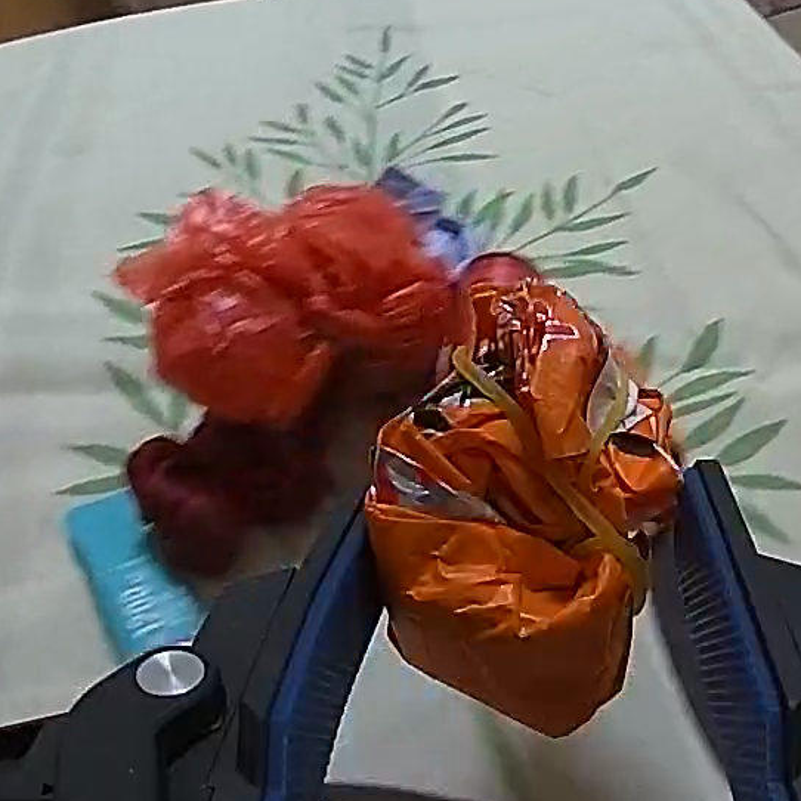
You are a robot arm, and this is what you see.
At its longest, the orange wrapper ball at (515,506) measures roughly 5.3 cm.
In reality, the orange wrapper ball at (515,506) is 3.6 cm wide.
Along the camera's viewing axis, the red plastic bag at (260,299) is 18.3 cm out.
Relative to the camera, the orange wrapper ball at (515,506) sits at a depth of 10.8 cm.
